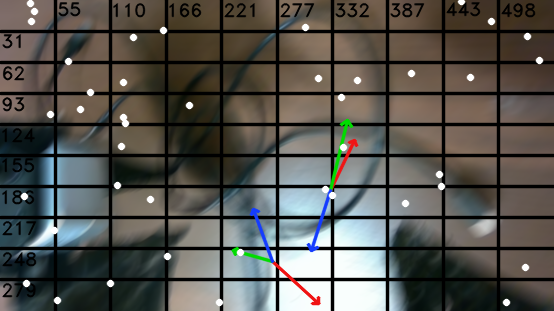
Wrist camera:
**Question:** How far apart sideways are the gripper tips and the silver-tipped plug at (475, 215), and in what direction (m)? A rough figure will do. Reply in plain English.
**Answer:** For the fingers to line up with the silver-tipped plug at (475, 215), the hand should shift 0.14m to the right.

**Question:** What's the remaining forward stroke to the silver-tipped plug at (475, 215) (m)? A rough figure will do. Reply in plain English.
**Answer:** Counting only the direction the gripper points, the silver-tipped plug at (475, 215) is ahead of the jaw tips by 0.08m.

